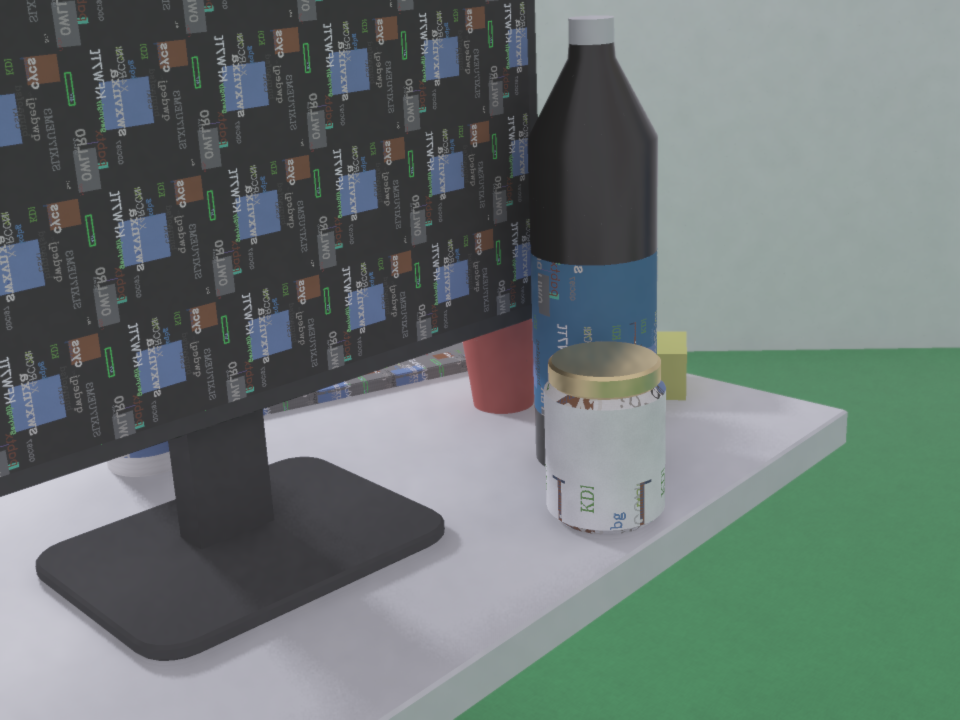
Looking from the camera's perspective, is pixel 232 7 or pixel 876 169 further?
pixel 876 169

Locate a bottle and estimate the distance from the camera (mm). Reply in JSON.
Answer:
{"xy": [591, 208], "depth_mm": 832}

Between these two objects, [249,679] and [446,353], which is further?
[446,353]

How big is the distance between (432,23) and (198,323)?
0.25m

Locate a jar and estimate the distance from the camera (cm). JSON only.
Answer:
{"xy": [605, 437], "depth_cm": 78.8}

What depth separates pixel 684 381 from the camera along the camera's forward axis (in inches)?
40.32

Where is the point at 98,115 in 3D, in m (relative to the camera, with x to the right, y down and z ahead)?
(-0.203, -0.130, 0.678)

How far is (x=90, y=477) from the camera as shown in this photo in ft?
3.06

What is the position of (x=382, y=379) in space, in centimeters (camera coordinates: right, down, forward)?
(-8.2, 1.6, 107.7)

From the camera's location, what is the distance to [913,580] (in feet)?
8.29

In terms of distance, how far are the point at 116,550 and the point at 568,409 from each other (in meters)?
0.30

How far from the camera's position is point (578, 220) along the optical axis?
0.84m

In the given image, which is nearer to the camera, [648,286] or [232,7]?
[232,7]

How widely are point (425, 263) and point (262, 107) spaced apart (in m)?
0.17

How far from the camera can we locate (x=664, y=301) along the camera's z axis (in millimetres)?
3808

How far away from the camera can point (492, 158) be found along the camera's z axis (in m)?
0.88

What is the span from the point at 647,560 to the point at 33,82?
45.7 centimetres

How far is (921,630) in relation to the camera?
2354mm

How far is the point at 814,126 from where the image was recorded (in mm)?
3605
